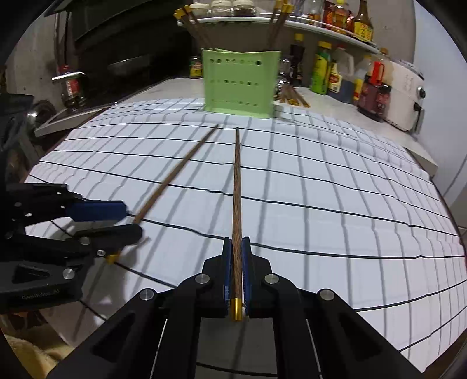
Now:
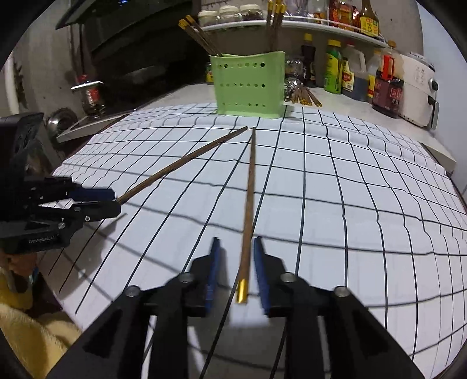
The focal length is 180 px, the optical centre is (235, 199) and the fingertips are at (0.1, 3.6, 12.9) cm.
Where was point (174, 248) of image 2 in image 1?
[177, 265]
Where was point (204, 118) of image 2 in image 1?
[192, 115]
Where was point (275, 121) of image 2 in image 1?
[266, 121]
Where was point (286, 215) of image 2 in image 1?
[285, 223]
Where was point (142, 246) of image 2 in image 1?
[138, 263]
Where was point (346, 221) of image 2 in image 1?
[344, 229]
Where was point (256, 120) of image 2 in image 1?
[247, 119]
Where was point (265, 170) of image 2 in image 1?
[262, 175]
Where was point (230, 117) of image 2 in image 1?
[219, 114]
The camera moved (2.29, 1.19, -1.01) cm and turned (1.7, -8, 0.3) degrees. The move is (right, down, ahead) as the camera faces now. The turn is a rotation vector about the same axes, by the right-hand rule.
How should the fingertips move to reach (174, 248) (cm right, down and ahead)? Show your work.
Match in image 1: (177, 265)
Lens distortion: small
With the camera's turn undone = (177, 265) rotated by (-1.7, 8, -0.3) degrees = (204, 269)
Disparity in x = 204 − 174 = 30 px
Pixels from centre = 204 − 235 = -31 px
Depth = (focal length × move right − pixels from centre × move ahead) ÷ disparity = (180 × 2.29 − (-31) × (-1.01)) ÷ 30 = (412.2 − 31.31) ÷ 30 = 380.89 ÷ 30 = 12.7 cm
Right of the camera ≈ -4.6 cm
Down from the camera ≈ 3.7 cm
Offset = (right, down, depth) − fingertips = (-4.6, 3.7, 12.7) − (0.1, 3.6, 12.9) = (-4.7, 0.1, -0.2) cm
Between the fingers? maybe
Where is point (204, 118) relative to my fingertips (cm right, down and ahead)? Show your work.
Match in image 1: (192, 115)
Lens distortion: too large to triangulate
Depth ≈ 31.2 cm
Right of the camera ≈ -6.0 cm
Down from the camera ≈ -15.2 cm
Offset = (right, down, depth) − fingertips = (-6.0, -15.2, 31.2) − (0.1, 3.6, 12.9) = (-6.1, -18.8, 18.3) cm
Between the fingers? no
